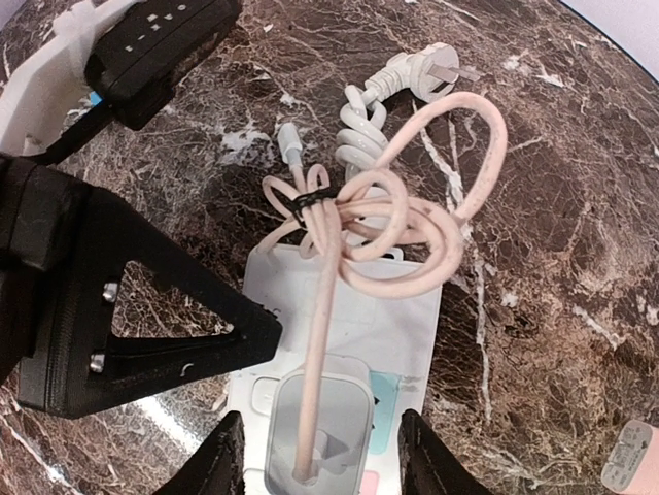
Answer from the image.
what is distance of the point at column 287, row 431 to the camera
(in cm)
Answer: 8.6cm
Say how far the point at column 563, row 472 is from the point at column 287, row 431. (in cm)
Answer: 17.1cm
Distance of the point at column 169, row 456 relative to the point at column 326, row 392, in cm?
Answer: 13.2cm
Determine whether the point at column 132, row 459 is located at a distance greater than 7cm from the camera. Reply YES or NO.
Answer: YES
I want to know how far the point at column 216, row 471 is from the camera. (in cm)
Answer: 6.6cm
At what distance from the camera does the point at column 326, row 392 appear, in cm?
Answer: 8.8cm
